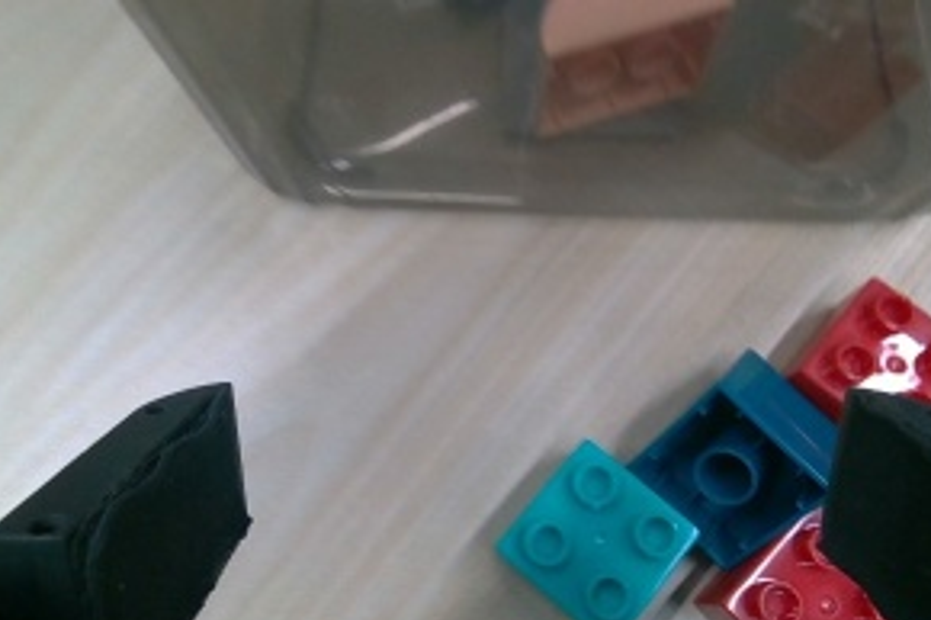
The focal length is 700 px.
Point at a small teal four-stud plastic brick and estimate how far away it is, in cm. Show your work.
Position in the image: (598, 541)
Edge pixels: (540, 494), (656, 592)
Size in pixels = √((656 - 540)² + (592 - 494)²) = 152 px
True size ≈ 3.0 cm
Distance = focal length × true size / size in pixels = 700 × 3.0 / 152 = 13.8 cm
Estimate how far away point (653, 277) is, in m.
0.184
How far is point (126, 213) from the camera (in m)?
0.189
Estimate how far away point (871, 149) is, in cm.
15.0
